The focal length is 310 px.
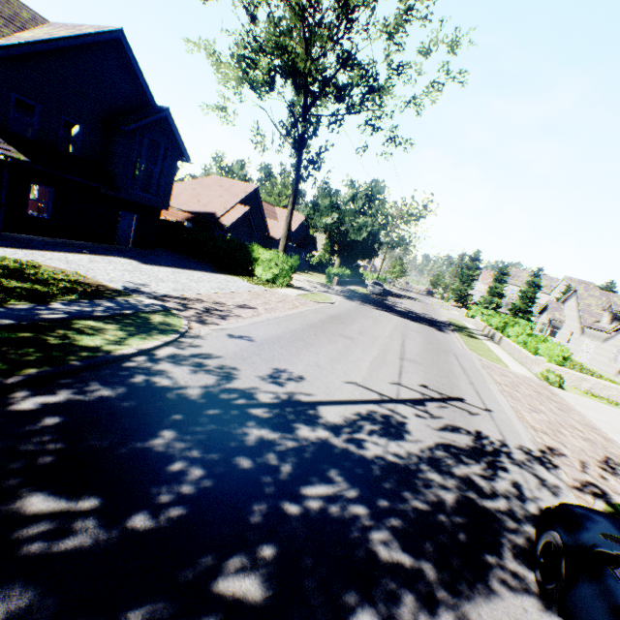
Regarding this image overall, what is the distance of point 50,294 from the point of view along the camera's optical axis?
8.68 metres

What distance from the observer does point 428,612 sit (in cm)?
316

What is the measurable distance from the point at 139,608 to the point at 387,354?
11.1 m

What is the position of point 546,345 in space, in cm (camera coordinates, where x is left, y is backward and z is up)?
(-1359, -1778, -203)

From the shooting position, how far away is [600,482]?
22.4 ft

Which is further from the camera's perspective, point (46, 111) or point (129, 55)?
point (129, 55)

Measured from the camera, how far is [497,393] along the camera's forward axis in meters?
11.4

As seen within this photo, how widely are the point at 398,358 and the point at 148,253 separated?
1757cm

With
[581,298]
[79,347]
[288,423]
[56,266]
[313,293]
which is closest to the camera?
[288,423]

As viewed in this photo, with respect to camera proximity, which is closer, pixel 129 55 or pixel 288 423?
pixel 288 423

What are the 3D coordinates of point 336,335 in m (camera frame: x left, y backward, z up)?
(-1.14, -13.22, -1.09)

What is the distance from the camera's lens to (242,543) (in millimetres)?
3314

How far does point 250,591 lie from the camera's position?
9.50 feet

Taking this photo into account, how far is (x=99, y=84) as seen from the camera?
53.6ft

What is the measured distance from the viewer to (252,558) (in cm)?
320

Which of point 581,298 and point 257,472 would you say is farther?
point 581,298

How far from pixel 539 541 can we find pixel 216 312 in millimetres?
10200

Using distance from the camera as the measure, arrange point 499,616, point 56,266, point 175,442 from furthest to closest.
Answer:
point 56,266 → point 175,442 → point 499,616

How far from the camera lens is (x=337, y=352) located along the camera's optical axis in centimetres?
1093

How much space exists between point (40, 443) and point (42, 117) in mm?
17828

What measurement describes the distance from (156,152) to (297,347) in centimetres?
2011

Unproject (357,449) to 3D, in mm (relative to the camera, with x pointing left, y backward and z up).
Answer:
(-862, -5570, -2515)

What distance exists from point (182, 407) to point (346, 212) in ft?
122
